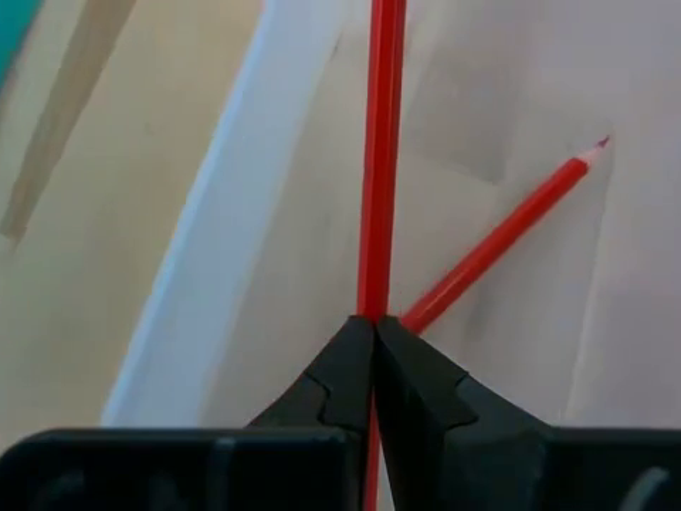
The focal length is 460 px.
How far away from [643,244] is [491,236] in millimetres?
62

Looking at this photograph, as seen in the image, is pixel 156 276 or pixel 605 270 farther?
pixel 605 270

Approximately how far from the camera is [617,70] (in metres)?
0.18

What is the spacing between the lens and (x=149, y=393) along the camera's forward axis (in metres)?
0.14

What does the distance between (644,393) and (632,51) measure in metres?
0.13

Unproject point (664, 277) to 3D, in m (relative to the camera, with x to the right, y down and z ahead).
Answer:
(0.118, 0.008, 0.167)

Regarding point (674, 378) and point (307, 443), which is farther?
point (674, 378)

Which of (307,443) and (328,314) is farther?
(328,314)

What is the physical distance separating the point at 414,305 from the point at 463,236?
0.102 feet

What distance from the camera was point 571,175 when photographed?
0.16 meters

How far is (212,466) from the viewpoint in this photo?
34 mm

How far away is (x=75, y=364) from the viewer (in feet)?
0.44

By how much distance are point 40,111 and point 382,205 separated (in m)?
0.12

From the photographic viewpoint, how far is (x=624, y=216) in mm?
169

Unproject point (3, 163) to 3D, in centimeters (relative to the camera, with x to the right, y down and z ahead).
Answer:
(-10.6, -2.9, 14.3)

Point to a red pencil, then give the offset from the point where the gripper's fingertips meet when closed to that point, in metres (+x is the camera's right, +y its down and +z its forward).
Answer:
(379, 158), offset (-0.001, -0.040, -0.015)

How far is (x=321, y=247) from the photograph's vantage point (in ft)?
0.50

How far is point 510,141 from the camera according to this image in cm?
16.8
